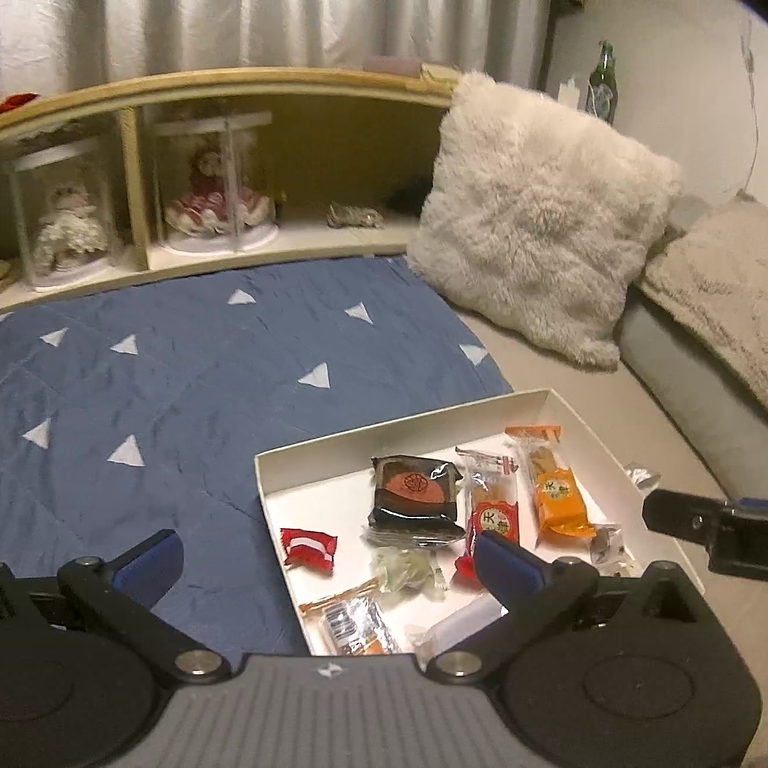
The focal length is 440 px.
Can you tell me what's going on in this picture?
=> A robot gripper is held over a white tray of wrapped snacks on a bed, with a fluffy cushion and a shelf displaying dolls behind it.
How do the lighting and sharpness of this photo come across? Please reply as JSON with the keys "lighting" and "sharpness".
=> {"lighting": "dim indoor light", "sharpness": "slightly soft and grainy"}
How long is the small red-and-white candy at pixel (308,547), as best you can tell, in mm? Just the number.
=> 40
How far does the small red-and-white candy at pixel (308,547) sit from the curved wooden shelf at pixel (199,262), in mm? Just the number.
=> 465
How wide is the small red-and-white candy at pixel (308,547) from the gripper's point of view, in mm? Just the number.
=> 28
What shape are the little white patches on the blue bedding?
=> They are triangles.
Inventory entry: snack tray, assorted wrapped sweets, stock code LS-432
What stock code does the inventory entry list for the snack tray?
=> The stock code listed is LS-432.
